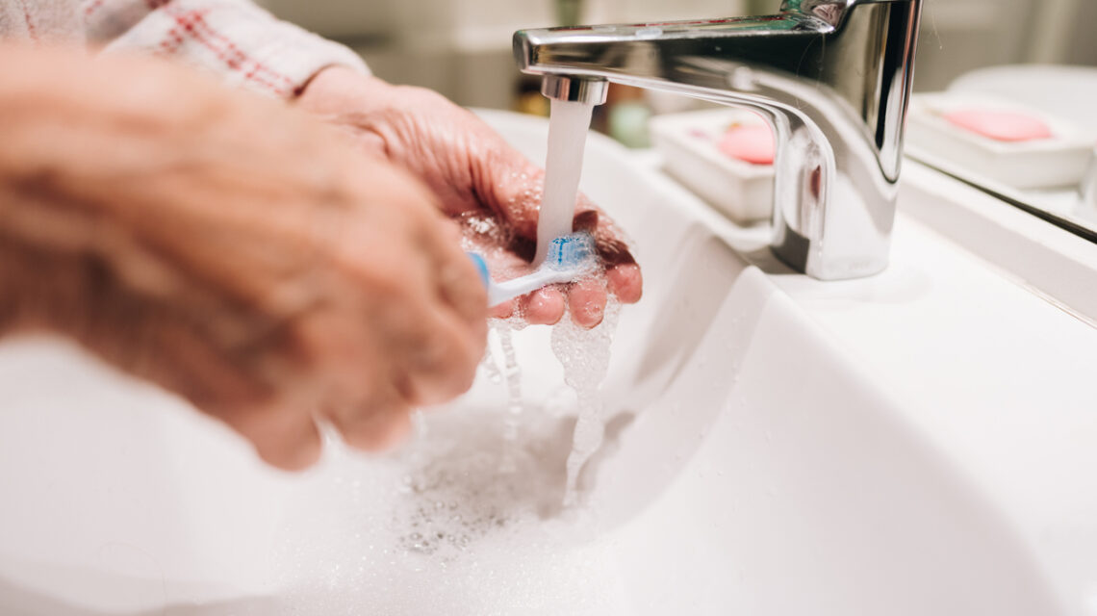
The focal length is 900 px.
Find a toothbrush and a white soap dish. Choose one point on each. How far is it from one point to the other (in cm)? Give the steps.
Toothbrush: at (548, 272), depth ≈ 46.9 cm
White soap dish: at (713, 164), depth ≈ 59.9 cm
Gap in the image plane ≈ 13.5 cm
Depth gap = 59.9 - 46.9 = 13.0 cm
Distance = sqrt(gap in the image plane^2 + depth gap^2) = sqrt(13.5^2 + 13.0^2) = 18.7 cm
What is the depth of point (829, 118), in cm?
45.6
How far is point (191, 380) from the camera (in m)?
0.290
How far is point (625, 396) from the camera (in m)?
0.575
